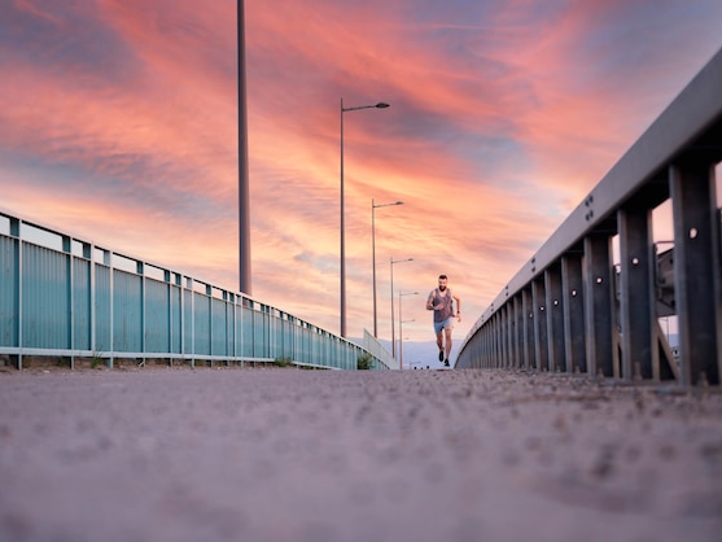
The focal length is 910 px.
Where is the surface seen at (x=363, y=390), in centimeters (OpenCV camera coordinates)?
(2, 81, 613)

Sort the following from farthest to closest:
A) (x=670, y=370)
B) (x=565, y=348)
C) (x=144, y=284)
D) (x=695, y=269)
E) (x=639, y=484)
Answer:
(x=144, y=284)
(x=565, y=348)
(x=670, y=370)
(x=695, y=269)
(x=639, y=484)

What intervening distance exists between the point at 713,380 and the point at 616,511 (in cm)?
403

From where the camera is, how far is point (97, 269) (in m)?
13.6

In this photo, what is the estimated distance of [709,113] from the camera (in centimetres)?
512

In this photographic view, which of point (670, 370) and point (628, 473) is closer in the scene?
point (628, 473)

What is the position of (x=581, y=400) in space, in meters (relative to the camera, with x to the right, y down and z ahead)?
(1.17, 0.68, 4.82)

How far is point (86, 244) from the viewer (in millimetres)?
13166

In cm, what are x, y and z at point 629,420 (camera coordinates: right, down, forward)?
(106, 59, 359)

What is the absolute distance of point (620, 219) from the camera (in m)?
7.38

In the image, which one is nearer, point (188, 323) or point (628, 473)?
point (628, 473)

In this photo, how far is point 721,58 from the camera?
4.86 meters

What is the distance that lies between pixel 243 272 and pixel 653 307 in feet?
54.1

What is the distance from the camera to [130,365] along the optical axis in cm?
1461

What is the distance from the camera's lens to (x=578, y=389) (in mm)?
5967

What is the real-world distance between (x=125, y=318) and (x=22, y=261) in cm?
340

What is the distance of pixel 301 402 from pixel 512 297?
12787 millimetres

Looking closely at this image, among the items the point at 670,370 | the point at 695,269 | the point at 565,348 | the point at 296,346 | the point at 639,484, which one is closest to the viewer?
the point at 639,484

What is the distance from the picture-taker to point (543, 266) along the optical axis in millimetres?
11671

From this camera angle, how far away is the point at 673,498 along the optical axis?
2.02 meters

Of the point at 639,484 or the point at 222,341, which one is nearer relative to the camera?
the point at 639,484

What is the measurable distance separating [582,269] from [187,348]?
9287mm

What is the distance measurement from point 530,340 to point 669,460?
43.1 feet
